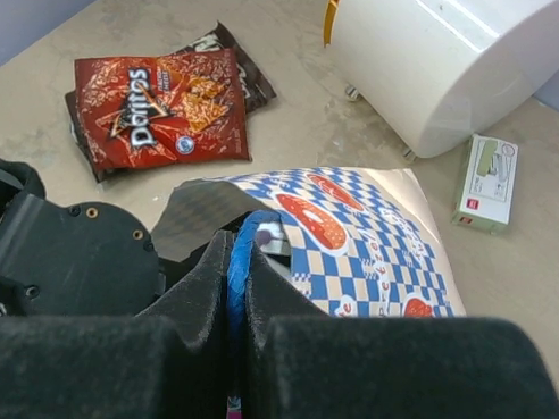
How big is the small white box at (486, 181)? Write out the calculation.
Physical span ~ 11.8 cm
Endpoints: (479, 228), (493, 137)
Apparent span = sqrt((493 - 479)**2 + (228 - 137)**2) = 92 px
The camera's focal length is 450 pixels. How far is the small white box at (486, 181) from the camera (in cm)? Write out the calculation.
Depth = focal length * physical span / apparent span = 450 * 11.8 / 92 = 57.7 cm
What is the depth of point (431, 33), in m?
0.42
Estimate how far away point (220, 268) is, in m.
0.11
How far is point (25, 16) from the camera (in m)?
0.78
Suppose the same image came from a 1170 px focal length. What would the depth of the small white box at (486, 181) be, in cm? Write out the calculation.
Depth = focal length * physical span / apparent span = 1170 * 11.8 / 92 = 150.1 cm
